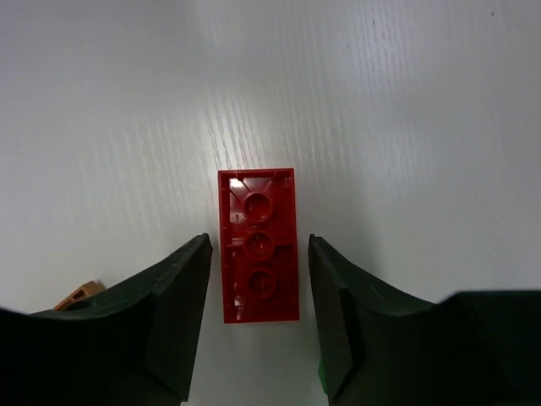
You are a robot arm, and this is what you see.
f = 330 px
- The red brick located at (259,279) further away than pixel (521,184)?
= No.
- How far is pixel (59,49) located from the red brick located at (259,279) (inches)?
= 5.6
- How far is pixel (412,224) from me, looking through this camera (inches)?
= 6.3
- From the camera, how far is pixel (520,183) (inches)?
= 6.3
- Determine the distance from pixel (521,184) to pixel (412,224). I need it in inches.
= 2.3
